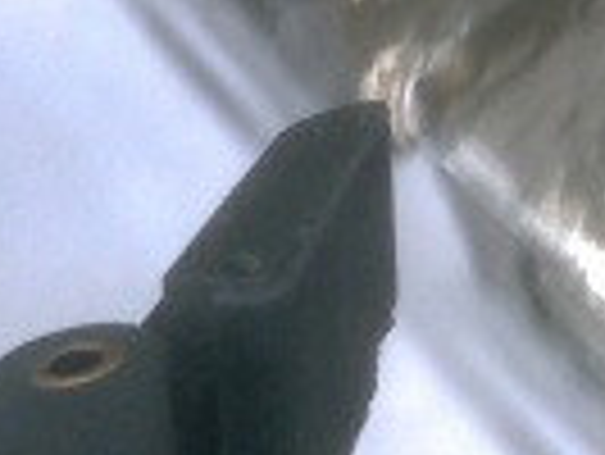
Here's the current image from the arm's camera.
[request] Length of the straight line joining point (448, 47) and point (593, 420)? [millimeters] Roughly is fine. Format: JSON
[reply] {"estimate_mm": 96}
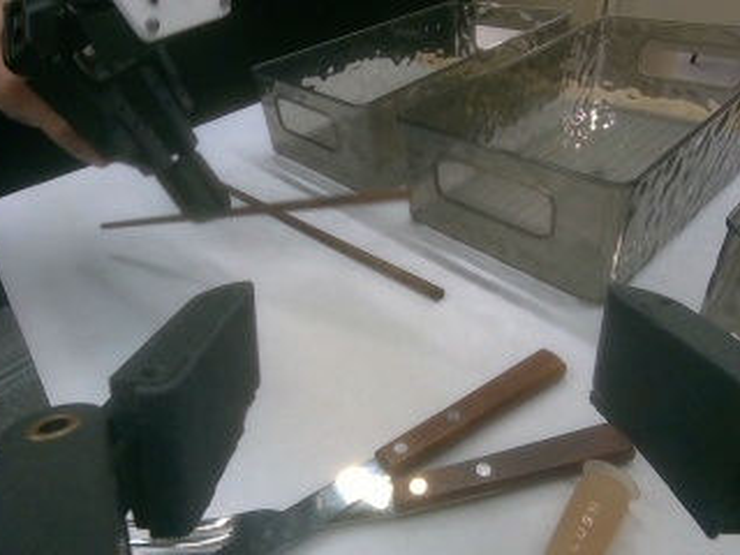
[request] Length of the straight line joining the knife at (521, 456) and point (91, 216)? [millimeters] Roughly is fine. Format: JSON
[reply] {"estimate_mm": 396}
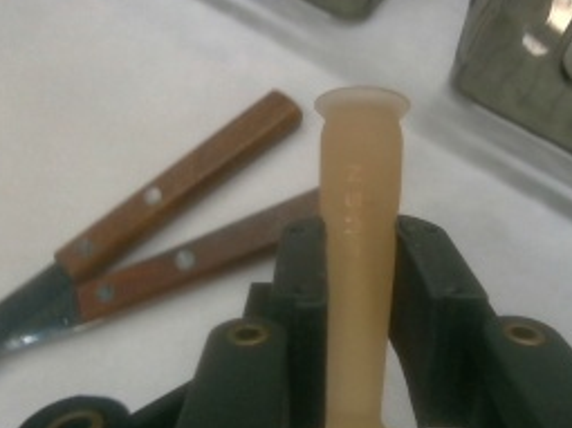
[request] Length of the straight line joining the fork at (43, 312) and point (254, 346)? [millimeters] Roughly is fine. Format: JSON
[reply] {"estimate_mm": 118}
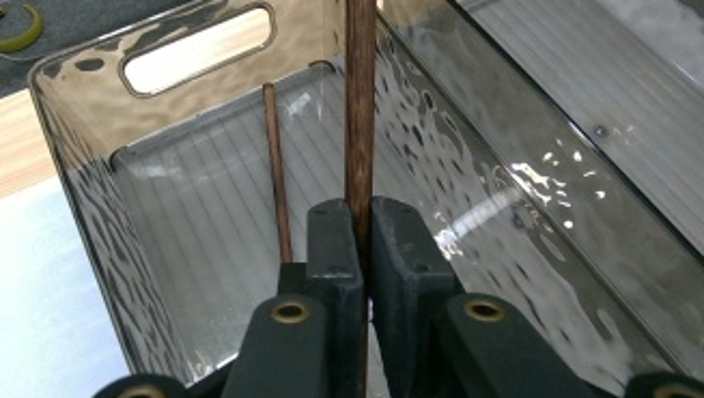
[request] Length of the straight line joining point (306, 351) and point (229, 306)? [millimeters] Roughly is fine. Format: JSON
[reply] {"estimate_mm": 179}
